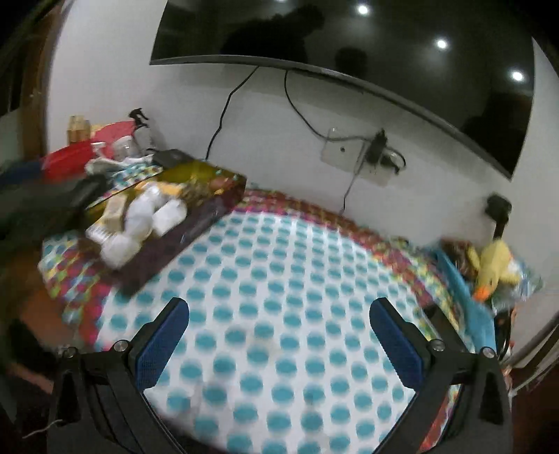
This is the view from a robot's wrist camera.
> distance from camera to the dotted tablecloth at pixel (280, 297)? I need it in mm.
288mm
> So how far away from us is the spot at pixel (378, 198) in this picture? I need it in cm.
49.1cm
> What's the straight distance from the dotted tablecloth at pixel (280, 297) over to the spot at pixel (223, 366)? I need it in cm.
12.5cm
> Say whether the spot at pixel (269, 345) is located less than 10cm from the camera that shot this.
nope
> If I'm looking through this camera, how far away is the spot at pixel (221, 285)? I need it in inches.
11.0in
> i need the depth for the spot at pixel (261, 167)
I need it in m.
0.543m
